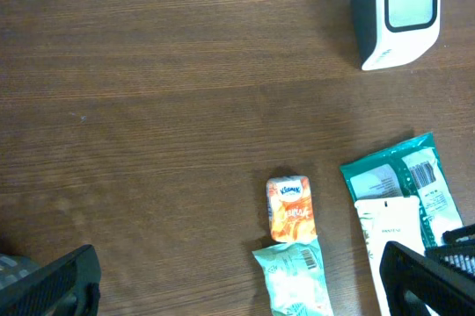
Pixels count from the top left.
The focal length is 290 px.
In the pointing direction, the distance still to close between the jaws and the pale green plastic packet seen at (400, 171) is 0.269m.
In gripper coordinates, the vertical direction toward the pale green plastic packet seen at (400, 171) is down.
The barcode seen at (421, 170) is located 0.383m from the end effector's fingertips.
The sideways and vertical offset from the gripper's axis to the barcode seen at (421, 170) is 0.246m to the right and 0.113m down.
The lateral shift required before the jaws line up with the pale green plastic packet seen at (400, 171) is 0.215m to the right.
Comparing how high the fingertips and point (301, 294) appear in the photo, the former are higher.
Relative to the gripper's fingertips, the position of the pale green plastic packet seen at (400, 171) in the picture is higher.
